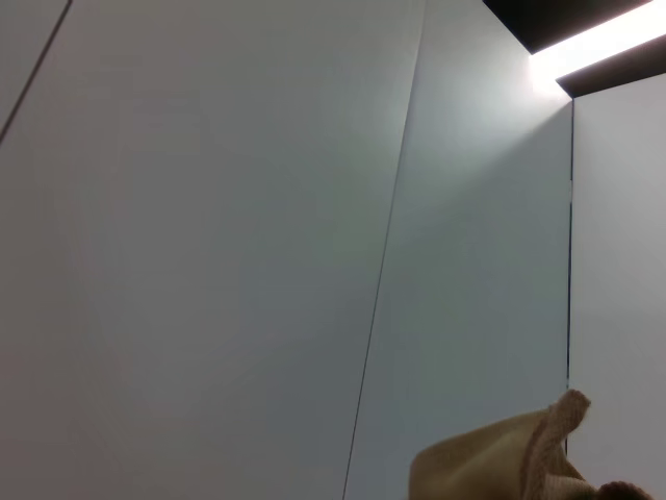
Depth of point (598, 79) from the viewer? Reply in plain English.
About 143.0 cm.
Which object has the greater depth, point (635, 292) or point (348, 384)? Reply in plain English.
That's point (635, 292).
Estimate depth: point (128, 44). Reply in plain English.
Somewhere near 55.3 cm.
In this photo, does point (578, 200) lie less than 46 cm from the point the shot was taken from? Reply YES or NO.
NO.
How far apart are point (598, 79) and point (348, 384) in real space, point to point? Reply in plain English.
They're about 111.2 cm apart.
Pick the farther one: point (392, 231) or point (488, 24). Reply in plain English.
Point (488, 24), by depth.
